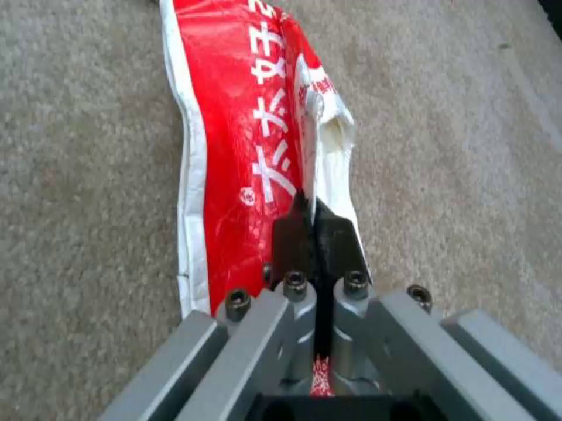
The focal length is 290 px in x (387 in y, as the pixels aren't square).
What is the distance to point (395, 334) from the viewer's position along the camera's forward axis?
0.074 metres

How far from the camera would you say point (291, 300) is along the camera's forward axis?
0.301ft

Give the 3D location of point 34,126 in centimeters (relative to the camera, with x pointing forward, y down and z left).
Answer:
(12.7, -2.8, 11.1)

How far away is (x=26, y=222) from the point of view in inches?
4.55

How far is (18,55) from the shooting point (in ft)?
0.437

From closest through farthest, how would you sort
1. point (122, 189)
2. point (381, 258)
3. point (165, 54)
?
point (122, 189)
point (165, 54)
point (381, 258)

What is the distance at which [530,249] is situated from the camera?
0.306 m

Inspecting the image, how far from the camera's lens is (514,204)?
32.0cm

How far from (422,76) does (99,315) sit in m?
0.330

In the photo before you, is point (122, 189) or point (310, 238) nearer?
point (310, 238)

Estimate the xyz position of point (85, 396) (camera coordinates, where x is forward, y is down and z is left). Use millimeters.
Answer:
(108, 53, 75)

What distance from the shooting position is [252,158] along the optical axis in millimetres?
144

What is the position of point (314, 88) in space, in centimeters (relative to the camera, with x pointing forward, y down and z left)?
(14.1, -4.5, -1.6)

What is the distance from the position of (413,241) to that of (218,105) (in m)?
0.164

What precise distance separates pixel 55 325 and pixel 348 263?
11.4 centimetres

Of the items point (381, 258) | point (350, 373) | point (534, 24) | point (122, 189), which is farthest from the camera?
point (534, 24)

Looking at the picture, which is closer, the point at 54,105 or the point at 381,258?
the point at 54,105

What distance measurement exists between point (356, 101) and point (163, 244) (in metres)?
0.179

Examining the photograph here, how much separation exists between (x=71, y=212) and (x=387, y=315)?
0.131 meters

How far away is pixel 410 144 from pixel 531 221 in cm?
19.2

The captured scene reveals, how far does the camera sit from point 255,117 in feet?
0.492

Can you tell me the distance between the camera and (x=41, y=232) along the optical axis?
0.117 metres

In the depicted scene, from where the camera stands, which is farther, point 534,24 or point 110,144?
point 534,24
